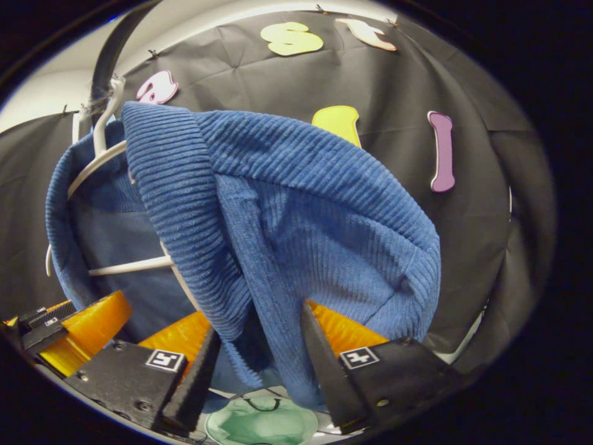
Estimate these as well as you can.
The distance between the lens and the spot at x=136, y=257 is 11.7 cm.
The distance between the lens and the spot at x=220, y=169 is 8.8 cm.
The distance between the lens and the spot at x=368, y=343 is 7.9 cm.
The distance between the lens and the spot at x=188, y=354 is 6.2 cm.
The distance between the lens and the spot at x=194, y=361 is 5.7 cm.
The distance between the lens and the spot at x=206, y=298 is 8.4 cm.
